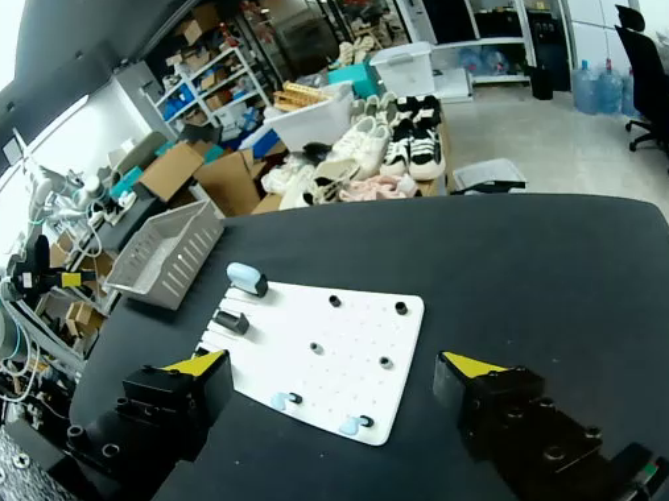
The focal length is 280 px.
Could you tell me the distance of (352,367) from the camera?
0.261 m

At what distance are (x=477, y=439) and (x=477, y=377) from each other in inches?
0.79

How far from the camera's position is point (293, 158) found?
1128 mm

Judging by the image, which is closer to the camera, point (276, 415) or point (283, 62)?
point (276, 415)

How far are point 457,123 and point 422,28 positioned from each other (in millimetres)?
1217

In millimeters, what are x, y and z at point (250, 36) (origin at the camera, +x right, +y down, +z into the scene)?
(-1014, -2585, 2503)

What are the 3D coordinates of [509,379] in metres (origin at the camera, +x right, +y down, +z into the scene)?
(0.051, 0.037, 0.063)

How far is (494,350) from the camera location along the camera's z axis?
0.220 meters

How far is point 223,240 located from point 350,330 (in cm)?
38.6

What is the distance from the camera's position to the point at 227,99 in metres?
3.416

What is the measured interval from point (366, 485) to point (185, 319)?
397 mm

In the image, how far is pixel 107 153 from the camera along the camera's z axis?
325.3 centimetres

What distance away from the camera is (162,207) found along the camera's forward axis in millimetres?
1235

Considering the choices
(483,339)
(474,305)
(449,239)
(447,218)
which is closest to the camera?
(483,339)

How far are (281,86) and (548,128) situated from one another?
3073 mm

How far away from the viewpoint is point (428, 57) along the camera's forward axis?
1025 mm

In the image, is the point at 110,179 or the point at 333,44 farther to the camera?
the point at 333,44

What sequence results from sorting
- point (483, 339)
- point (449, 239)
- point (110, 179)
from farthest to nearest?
1. point (110, 179)
2. point (449, 239)
3. point (483, 339)

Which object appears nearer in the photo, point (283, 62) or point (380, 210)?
point (380, 210)

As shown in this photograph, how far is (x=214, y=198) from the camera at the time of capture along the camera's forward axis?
171.9 cm

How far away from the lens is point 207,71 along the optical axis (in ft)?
9.953

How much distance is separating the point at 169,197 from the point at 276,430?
52.86 inches

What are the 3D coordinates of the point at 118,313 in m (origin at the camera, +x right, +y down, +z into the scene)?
(-0.591, 0.170, 0.578)
